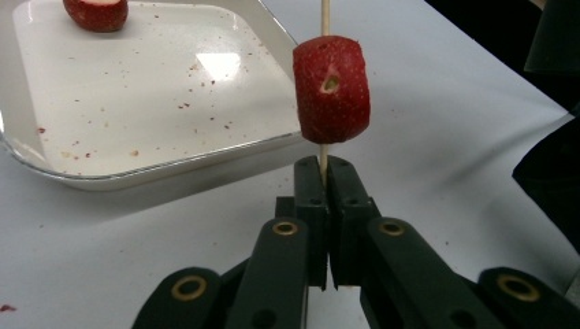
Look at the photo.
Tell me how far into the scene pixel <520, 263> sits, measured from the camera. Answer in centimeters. 17 centimeters.
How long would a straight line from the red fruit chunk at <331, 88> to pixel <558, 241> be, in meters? 0.21 meters.
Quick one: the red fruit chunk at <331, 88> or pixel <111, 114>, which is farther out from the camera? Pixel <111, 114>.
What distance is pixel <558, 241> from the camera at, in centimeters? 19 centimeters.
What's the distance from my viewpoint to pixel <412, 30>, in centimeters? 34 centimeters.
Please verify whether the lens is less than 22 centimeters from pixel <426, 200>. Yes.
